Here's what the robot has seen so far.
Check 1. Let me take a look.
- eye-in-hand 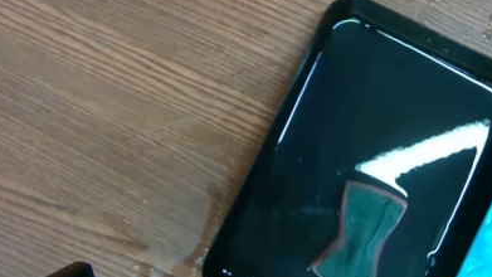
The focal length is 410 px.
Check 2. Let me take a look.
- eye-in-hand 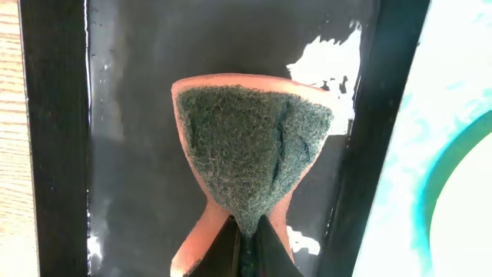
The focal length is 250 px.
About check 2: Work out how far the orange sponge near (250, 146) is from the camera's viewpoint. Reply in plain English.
Along the camera's viewing axis, the orange sponge near (250, 146) is 3.3 inches out.
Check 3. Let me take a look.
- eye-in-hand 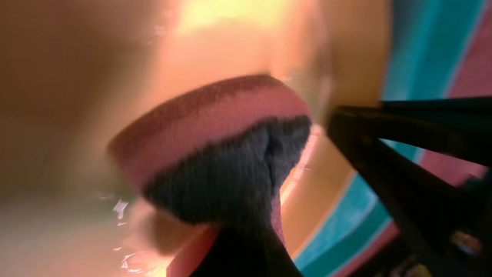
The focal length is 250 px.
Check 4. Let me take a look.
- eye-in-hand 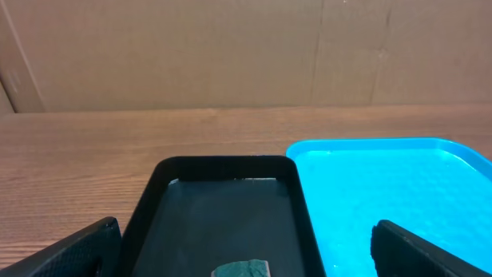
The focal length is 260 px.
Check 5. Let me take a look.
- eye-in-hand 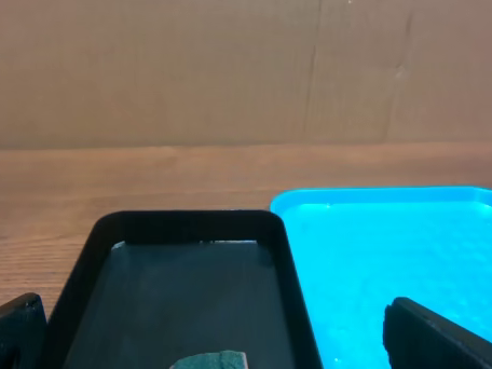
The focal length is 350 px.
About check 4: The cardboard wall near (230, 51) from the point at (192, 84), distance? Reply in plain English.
As the crow flies, the cardboard wall near (230, 51) to the point at (192, 84) is 4.4 inches.
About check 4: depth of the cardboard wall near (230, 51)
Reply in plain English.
From the lens, the cardboard wall near (230, 51) is about 21.6 inches away.
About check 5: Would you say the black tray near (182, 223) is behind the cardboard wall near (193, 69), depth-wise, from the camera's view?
no
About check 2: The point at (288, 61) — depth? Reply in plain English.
Along the camera's viewing axis, the point at (288, 61) is 5.8 inches out.
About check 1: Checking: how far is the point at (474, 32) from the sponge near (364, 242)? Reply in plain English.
distance from the point at (474, 32) to the sponge near (364, 242) is roughly 8.3 inches
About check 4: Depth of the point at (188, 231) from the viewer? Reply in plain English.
Looking through the camera, the point at (188, 231) is about 11.6 inches away.
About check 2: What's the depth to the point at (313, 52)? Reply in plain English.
The depth of the point at (313, 52) is 5.7 inches.
